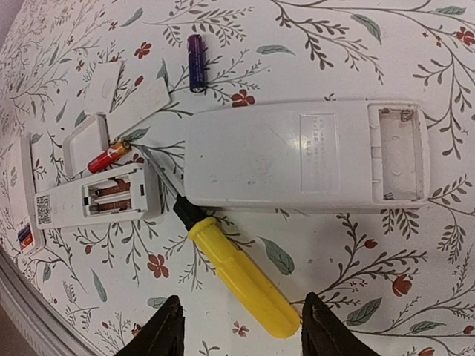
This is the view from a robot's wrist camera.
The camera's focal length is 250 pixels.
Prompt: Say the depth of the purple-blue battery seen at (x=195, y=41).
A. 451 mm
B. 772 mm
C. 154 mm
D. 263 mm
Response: C

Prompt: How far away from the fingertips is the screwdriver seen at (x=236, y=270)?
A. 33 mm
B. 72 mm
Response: A

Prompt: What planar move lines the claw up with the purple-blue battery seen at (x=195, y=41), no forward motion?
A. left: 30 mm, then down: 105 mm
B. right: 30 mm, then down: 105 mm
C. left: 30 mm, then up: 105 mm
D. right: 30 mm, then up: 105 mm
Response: C

